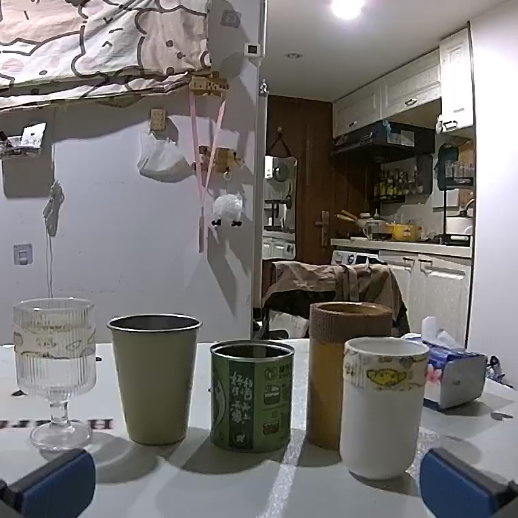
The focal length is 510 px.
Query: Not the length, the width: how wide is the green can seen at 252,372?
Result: Approx. 7 centimetres
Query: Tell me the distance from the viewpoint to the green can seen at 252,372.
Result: Approx. 40 centimetres
